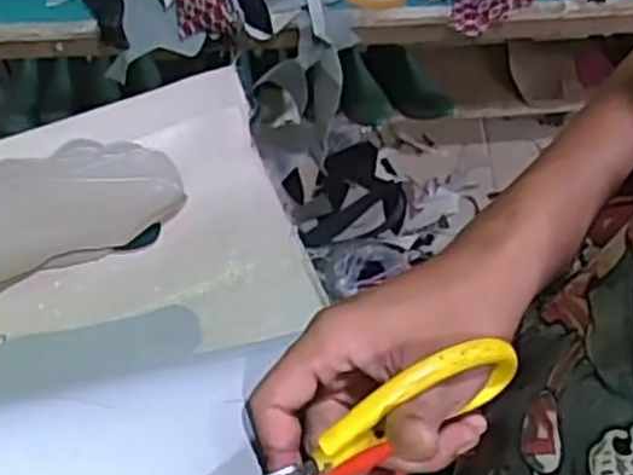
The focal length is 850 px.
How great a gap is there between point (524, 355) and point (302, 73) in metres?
0.852

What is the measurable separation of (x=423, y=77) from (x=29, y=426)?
1.207 meters

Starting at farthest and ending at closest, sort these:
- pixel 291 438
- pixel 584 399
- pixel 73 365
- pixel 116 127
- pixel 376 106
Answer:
pixel 376 106 → pixel 116 127 → pixel 73 365 → pixel 291 438 → pixel 584 399

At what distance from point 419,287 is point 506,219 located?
0.058 m

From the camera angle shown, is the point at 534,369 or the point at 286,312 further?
the point at 286,312

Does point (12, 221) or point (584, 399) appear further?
point (12, 221)

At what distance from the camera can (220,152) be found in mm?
875

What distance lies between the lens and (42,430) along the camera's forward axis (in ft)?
1.136

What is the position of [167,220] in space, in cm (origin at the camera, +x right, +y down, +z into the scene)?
(-14.8, -1.7, 82.9)

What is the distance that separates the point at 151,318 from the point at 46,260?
11.8 centimetres

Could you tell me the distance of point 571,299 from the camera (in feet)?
1.245

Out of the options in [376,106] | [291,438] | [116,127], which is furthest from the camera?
[376,106]

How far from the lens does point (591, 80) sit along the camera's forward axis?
1.561 meters

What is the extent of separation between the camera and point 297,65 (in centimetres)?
117.5

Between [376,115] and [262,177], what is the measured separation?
2.028 feet

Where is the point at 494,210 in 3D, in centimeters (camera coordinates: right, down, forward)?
(8.6, -1.3, 42.0)

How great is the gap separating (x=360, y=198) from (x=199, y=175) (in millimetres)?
817

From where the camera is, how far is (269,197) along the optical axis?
865 mm

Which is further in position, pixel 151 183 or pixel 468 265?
pixel 151 183

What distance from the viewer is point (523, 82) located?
4.972 ft

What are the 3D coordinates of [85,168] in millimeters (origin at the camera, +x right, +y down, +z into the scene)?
(-231, -69, 833)

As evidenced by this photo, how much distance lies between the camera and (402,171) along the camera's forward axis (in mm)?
1694

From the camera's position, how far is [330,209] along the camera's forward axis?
162.6cm
